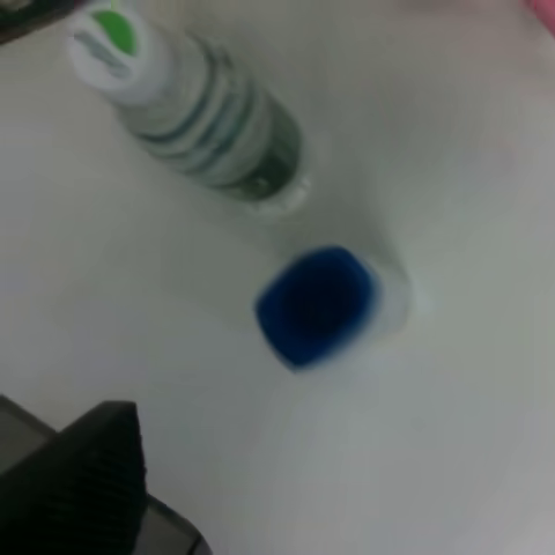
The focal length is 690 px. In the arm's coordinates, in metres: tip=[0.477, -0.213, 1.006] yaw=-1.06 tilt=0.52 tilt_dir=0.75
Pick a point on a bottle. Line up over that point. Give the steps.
Bottle: pixel (186, 98)
Going straight down, the gripper lands at: (443, 390)
Gap right in the picture ≈ -0.093 m
Gap up in the picture ≈ 0.120 m
Picture right, in the arm's axes = (cos(yaw), sin(yaw)) = (cos(-1.06), sin(-1.06)) = (0.489, -0.872)
Picture up, in the arm's axes = (-sin(yaw), cos(yaw)) = (0.872, 0.489)
Move = gap right × picture right + gap up × picture up = -0.093 × (0.489, -0.872) + 0.120 × (0.872, 0.489) = (0.059, 0.140) m
Goal = tip + move = (0.477, -0.213) + (0.059, 0.140) = (0.536, -0.073) m
Length of the move = √(0.059² + 0.140²) = 0.152 m
Lined up to begin with (within 0.02 m)? 0.152 ≥ 0.02, so no
